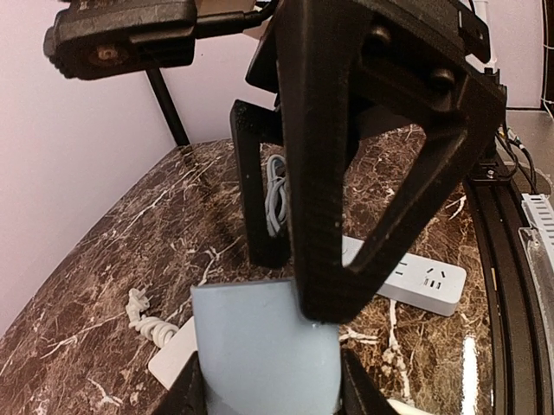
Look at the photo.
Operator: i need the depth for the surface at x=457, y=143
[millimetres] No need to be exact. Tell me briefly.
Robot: About 65 millimeters.
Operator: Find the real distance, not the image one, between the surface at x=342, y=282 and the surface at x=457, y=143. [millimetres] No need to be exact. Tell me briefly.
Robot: Somewhere around 47 millimeters.
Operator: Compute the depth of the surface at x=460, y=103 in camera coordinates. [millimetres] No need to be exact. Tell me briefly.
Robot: It's 61 millimeters away.
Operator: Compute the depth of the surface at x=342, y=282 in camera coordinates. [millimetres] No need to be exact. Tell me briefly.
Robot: Around 68 millimeters.
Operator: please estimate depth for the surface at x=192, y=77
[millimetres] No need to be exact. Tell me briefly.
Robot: Close to 764 millimeters.
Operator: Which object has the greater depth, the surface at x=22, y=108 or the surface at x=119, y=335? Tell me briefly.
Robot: the surface at x=22, y=108
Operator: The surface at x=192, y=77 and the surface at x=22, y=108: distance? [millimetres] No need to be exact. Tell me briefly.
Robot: They're about 467 millimeters apart.
